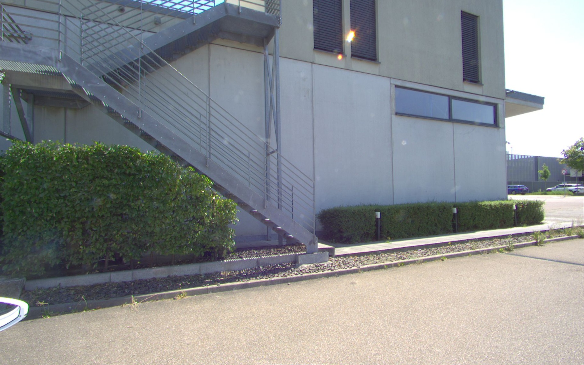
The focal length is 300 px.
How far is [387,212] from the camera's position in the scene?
7873 mm

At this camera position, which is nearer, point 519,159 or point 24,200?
point 24,200

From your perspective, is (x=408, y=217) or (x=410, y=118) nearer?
(x=408, y=217)

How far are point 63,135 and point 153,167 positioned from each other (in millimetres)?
2967

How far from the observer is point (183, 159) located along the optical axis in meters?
4.89

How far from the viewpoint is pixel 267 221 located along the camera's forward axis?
6.24 m

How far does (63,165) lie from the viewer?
4.19 meters

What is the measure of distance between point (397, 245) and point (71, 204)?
21.8ft

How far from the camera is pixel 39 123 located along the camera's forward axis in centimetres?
598

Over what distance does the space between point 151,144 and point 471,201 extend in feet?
35.4

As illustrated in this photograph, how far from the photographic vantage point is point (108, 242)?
15.3 ft

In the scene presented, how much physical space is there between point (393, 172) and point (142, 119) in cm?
750

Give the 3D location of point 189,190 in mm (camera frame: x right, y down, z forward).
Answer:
(-1678, 40, 4847)

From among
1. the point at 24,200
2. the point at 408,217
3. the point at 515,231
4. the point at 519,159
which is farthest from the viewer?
the point at 519,159

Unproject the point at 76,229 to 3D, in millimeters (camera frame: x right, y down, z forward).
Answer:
(-3066, 566, 4248)

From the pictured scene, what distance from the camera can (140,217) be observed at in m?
4.58

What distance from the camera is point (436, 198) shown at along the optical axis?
33.6 feet

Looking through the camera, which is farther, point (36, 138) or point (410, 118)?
point (410, 118)

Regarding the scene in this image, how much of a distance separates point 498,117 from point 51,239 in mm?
14403

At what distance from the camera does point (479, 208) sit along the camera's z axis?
369 inches

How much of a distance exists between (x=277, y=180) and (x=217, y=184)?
1.90 metres

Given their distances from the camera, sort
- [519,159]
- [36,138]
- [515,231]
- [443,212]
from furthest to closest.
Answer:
[519,159] > [515,231] > [443,212] > [36,138]

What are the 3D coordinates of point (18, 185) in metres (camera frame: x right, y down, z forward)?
(-3.63, -0.03, 3.97)
